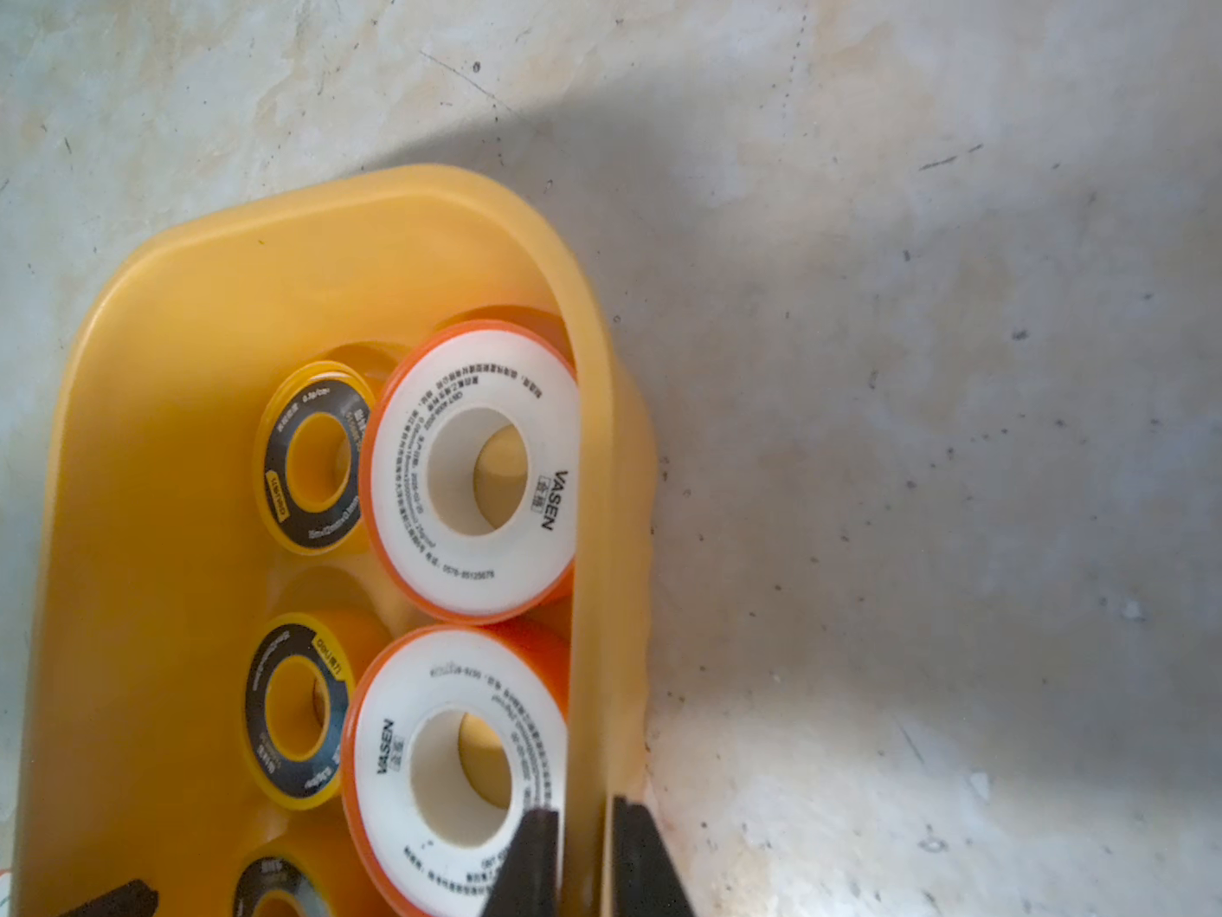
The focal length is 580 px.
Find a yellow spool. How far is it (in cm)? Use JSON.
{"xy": [315, 651], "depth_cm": 17.0}
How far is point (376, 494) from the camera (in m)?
0.15
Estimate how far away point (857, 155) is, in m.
0.14
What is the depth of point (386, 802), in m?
0.14
